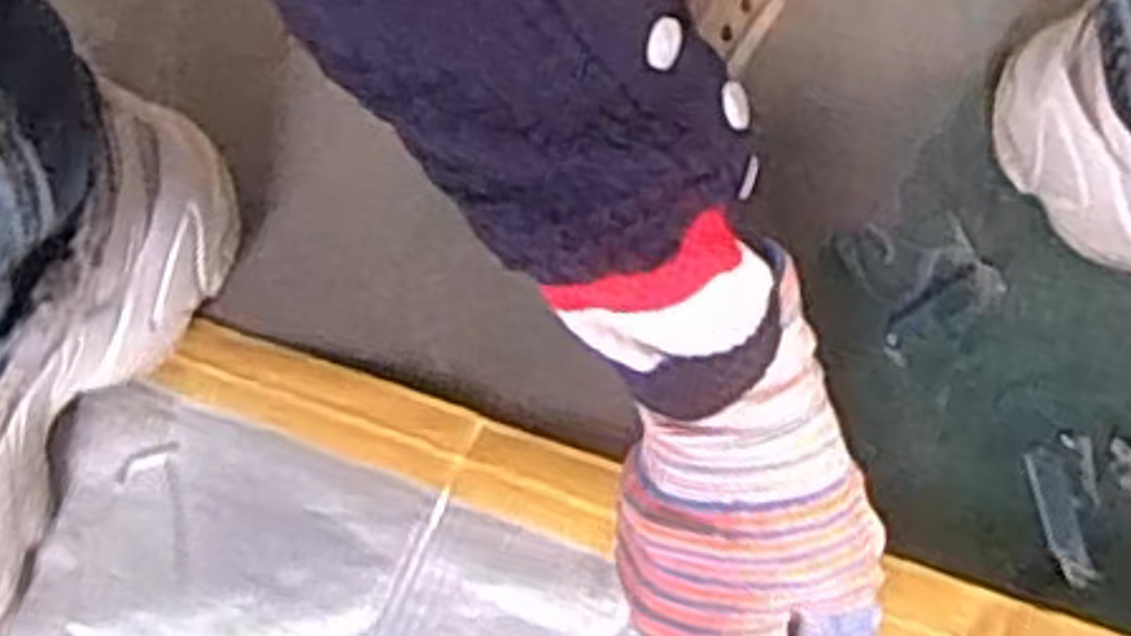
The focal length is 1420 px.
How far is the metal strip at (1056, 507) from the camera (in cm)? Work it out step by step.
Endpoints: (1046, 444), (1082, 591)
Actual size ≈ 5.0 cm
Apparent size = √((1082 − 1046)² + (591 − 444)²) = 151 px
Distance = focal length × actual size / apparent size = 1420 × 5.0 / 151 = 47.0 cm
